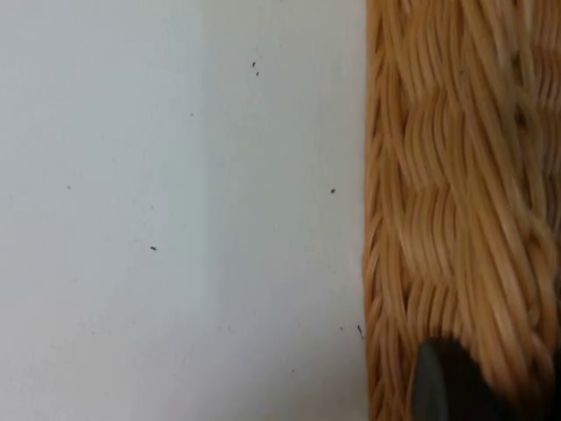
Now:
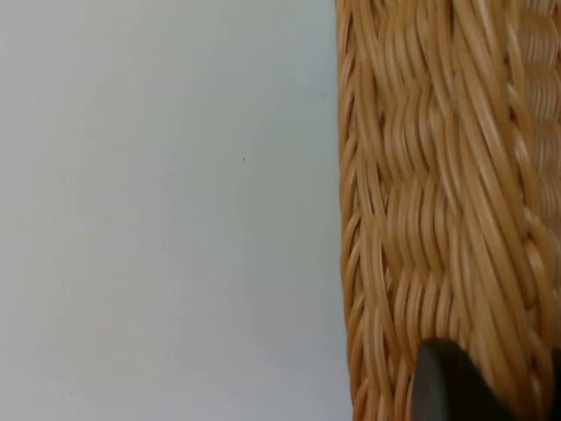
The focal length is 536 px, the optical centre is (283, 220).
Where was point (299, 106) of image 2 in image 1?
out of view
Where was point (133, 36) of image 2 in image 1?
out of view
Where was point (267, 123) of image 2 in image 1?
out of view
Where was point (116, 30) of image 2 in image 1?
out of view
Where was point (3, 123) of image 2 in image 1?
out of view
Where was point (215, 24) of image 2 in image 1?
out of view
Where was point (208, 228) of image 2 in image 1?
out of view
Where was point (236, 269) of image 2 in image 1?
out of view
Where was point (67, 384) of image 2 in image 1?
out of view
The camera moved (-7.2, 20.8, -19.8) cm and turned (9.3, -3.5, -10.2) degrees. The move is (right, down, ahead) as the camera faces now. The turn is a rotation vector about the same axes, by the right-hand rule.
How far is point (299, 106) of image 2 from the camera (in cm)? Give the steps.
Match in image 1: out of view, so can't triangulate
Depth ≈ 30.4 cm
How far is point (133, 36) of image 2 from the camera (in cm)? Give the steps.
Match in image 1: out of view, so can't triangulate
Depth ≈ 25.9 cm
